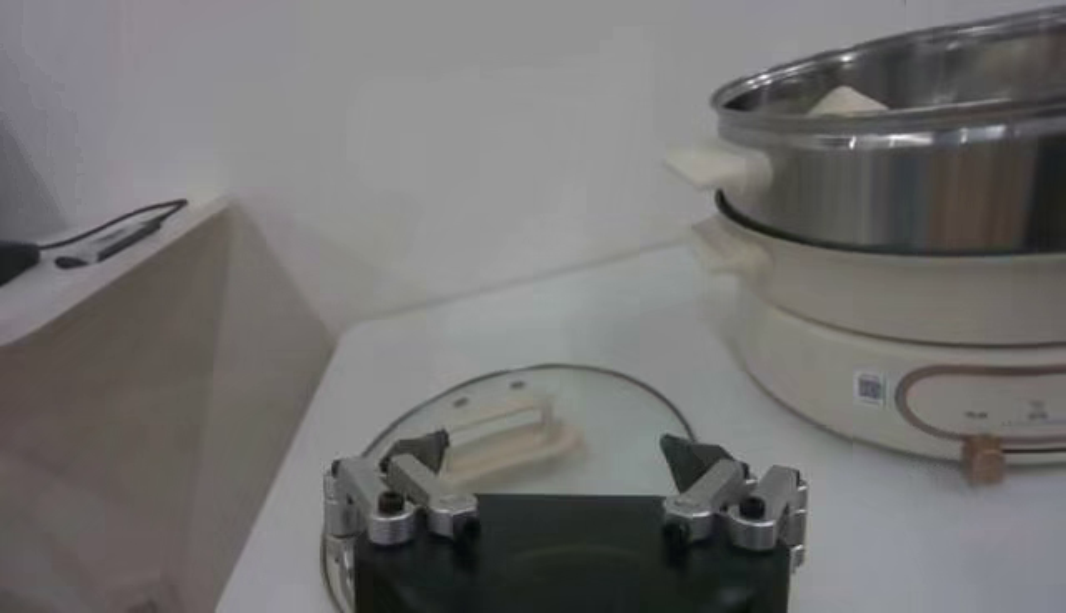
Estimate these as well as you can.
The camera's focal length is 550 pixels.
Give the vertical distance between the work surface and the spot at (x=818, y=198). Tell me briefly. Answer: It's 0.175 metres up.
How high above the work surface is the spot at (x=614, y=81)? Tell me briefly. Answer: Its height is 0.213 metres.
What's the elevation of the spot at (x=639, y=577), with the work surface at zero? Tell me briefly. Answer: It's 0.195 metres up.
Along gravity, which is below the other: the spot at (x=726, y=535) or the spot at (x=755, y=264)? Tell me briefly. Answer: It's the spot at (x=755, y=264).
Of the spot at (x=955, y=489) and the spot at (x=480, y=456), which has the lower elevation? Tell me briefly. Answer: It's the spot at (x=955, y=489).
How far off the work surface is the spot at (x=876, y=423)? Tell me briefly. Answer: Its height is 0.028 metres.
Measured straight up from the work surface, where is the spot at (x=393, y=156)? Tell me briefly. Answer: It's 0.190 metres up.
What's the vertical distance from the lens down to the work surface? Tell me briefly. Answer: It's 0.296 metres up.
